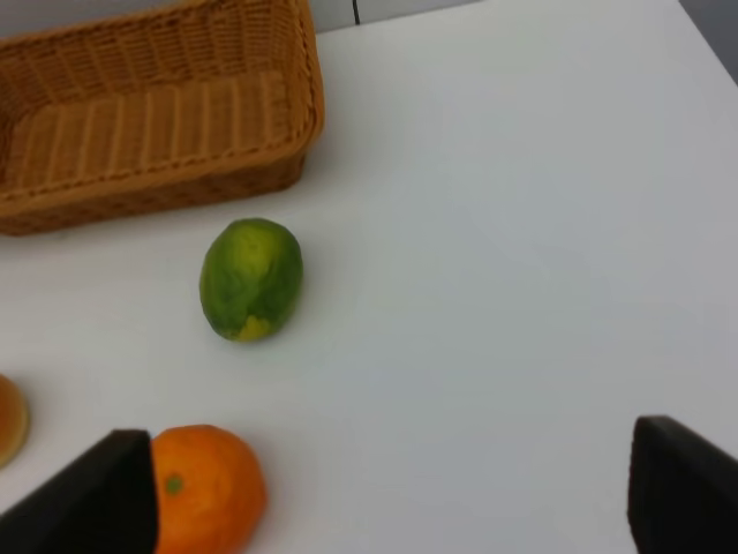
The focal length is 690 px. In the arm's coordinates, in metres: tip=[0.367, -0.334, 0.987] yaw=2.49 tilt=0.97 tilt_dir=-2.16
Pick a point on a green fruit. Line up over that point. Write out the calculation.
Green fruit: pixel (251, 279)
Going straight down, the gripper lands: below the image
Gap right in the image: about -0.094 m
Gap up in the image: about 0.189 m
Image right, in the arm's axes = (cos(yaw), sin(yaw)) = (cos(2.49), sin(2.49)) = (-0.795, 0.606)
Image up, in the arm's axes = (-sin(yaw), cos(yaw)) = (-0.606, -0.795)
Move = gap right * image right + gap up * image up = -0.094 * (-0.795, 0.606) + 0.189 * (-0.606, -0.795) = (-0.040, -0.207) m
New position = tip + move = (0.367, -0.334) + (-0.040, -0.207) = (0.327, -0.541) m
Length of the move = sqrt((-0.040)^2 + (-0.207)^2) = 0.211 m
Lined up before the move (within 0.02 m)? 0.211 >= 0.02, so no
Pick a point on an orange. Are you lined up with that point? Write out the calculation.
Orange: pixel (208, 491)
Going straight down, the gripper lands: below the image
Gap right in the image: about -0.104 m
Gap up in the image: about 0.062 m
Image right, in the arm's axes = (cos(yaw), sin(yaw)) = (cos(2.49), sin(2.49)) = (-0.795, 0.606)
Image up, in the arm's axes = (-sin(yaw), cos(yaw)) = (-0.606, -0.795)
Move = gap right * image right + gap up * image up = -0.104 * (-0.795, 0.606) + 0.062 * (-0.606, -0.795) = (0.045, -0.112) m
New position = tip + move = (0.367, -0.334) + (0.045, -0.112) = (0.412, -0.446) m
Length of the move = sqrt(0.045^2 + (-0.112)^2) = 0.121 m
Lined up (within 0.02 m)? 0.121 >= 0.02, so no
